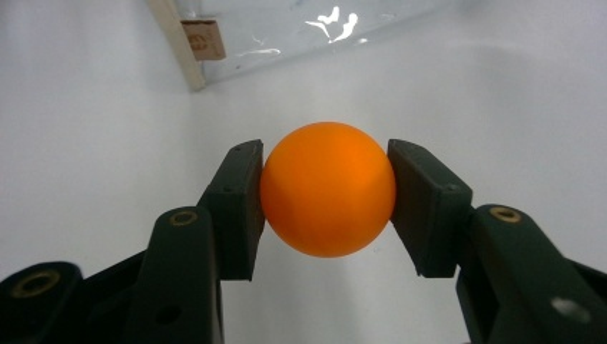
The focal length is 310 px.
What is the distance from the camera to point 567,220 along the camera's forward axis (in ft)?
0.612

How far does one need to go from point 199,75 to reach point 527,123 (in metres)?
0.209

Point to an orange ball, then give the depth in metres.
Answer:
(328, 188), 0.083 metres

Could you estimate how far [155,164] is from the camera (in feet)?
0.669

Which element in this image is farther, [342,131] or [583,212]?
[583,212]

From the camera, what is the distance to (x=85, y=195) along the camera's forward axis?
8.01 inches

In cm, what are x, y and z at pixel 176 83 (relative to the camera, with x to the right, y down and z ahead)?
(-8.6, -6.0, 21.0)

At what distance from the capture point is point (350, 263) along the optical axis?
0.622 feet

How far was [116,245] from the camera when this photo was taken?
0.649 ft

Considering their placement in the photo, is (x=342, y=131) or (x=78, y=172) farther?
(x=78, y=172)

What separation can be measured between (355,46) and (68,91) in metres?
0.200

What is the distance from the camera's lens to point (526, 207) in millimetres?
189

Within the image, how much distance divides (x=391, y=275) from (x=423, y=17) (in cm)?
17.0

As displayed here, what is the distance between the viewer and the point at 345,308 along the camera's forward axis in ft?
0.611

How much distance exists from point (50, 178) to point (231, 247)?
0.648 feet

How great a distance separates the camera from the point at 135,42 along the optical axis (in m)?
0.216

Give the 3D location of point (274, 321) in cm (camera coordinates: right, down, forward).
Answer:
(-1.7, 9.0, 18.7)
